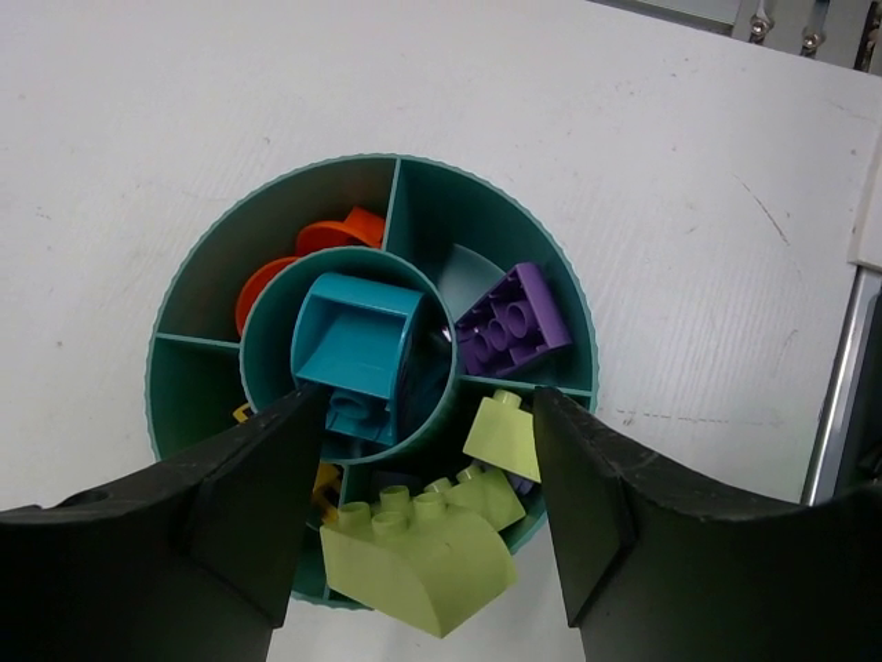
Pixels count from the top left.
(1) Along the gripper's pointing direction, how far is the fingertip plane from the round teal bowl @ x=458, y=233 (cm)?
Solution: 9.8
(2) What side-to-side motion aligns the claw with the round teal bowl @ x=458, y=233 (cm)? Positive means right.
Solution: +1.2
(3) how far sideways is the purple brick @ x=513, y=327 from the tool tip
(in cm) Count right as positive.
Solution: +3.0
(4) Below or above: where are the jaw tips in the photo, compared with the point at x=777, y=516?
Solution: above
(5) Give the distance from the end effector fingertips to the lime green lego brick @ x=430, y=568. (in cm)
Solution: 4.4
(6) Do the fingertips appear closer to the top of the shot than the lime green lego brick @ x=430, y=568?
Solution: yes
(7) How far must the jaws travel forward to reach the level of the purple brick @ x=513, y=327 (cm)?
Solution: 4.2
